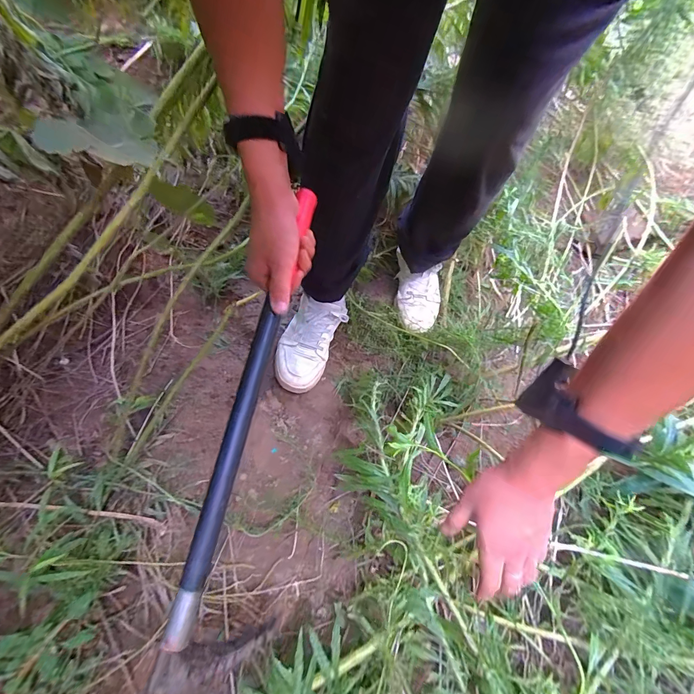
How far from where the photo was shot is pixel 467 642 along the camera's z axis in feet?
1.313

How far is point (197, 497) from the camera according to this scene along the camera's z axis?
24.39 inches

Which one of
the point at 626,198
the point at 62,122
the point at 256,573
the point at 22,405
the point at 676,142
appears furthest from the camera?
the point at 676,142

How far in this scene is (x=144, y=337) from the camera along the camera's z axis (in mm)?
739

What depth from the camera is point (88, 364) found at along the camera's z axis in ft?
2.315

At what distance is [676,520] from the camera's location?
1.635 ft

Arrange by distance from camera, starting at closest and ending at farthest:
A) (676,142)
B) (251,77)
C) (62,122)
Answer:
(251,77) → (62,122) → (676,142)

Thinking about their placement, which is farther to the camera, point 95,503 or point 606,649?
point 95,503

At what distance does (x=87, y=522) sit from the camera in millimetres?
587

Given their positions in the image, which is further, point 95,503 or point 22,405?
point 22,405

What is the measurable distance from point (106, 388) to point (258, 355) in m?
0.496

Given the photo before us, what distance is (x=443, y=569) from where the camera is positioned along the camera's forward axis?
44.8cm

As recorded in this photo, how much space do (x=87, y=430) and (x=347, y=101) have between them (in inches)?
28.52

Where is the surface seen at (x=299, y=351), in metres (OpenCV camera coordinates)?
(-0.099, 0.008, 0.711)

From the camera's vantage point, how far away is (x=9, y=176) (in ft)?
1.424

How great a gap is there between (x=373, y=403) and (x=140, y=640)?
538 mm

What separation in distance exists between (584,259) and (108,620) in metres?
1.231

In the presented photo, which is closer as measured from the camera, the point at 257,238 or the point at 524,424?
the point at 257,238

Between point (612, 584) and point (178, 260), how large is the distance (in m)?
1.006

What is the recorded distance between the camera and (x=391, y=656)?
398mm

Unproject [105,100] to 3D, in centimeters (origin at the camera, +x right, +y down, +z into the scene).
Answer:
(-34.8, -35.5, 49.6)

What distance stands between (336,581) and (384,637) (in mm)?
171

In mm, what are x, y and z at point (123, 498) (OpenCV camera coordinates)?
(-397, 267, 615)
